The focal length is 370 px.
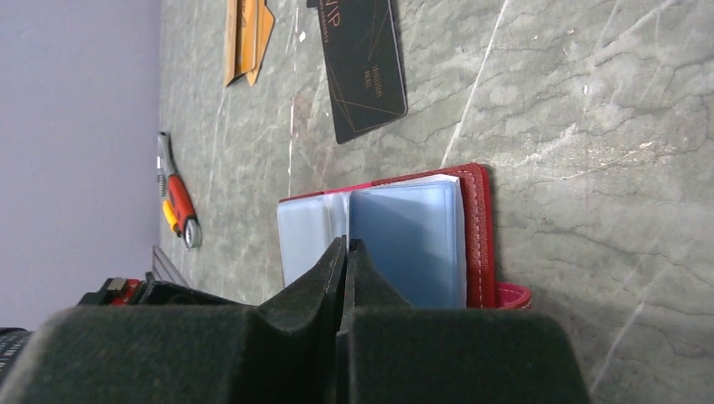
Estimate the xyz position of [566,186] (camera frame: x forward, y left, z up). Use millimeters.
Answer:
(106, -59, 4)

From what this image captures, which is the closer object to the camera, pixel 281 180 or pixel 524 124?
pixel 524 124

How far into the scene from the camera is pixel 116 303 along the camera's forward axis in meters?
0.191

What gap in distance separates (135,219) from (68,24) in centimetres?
32.7

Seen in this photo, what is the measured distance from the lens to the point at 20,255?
570 millimetres

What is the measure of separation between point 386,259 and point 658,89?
10.3 cm

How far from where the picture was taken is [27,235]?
571 millimetres

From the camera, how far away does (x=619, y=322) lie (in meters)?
0.096

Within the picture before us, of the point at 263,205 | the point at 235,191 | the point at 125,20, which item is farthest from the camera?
the point at 125,20

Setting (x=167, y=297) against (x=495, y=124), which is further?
(x=167, y=297)

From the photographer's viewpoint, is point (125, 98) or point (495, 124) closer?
point (495, 124)

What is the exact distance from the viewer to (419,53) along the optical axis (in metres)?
0.151

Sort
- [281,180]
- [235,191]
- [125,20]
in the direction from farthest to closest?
[125,20], [235,191], [281,180]

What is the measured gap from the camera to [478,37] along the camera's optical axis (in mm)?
129

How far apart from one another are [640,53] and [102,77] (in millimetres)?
733

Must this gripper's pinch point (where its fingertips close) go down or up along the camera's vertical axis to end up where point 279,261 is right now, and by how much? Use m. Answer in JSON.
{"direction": "down", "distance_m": 0.025}

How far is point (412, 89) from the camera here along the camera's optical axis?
155mm

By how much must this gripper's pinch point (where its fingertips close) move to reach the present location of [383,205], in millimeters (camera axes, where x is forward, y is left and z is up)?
(2, -14, 16)

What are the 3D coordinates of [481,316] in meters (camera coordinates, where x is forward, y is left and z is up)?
(0.033, -0.011, -0.010)

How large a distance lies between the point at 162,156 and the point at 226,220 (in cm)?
26.9

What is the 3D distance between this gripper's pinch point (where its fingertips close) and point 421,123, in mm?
58

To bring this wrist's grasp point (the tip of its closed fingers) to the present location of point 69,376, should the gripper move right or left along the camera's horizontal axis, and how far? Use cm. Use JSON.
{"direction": "left", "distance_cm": 1.8}

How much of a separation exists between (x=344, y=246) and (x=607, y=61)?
0.318ft

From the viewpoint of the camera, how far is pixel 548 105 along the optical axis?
0.361ft

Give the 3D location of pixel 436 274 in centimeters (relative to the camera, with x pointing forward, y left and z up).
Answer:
(13.3, -2.7, -2.7)

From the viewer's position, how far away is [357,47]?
0.179m

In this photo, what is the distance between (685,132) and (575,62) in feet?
0.110
